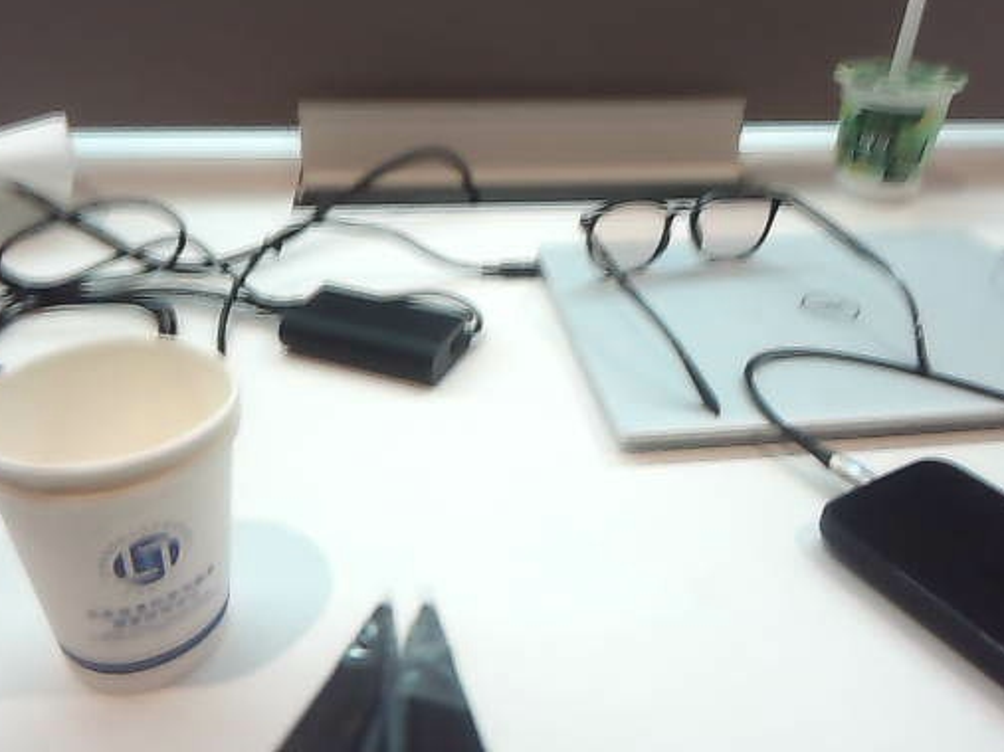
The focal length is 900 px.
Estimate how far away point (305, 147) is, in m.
0.731
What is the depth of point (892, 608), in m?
0.325
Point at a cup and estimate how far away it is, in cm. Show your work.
Location: (96, 440)
Edges: (65, 349), (212, 647)
Span in pixels = sqrt((212 - 65)^2 + (647 - 349)^2) = 332 px
Actual span ≈ 10.8 cm
Distance = focal length * actual span / span in pixels = 900 * 10.8 / 332 = 29.3 cm
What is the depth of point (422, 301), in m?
0.533
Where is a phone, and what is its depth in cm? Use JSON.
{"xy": [1003, 582], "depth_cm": 31.9}
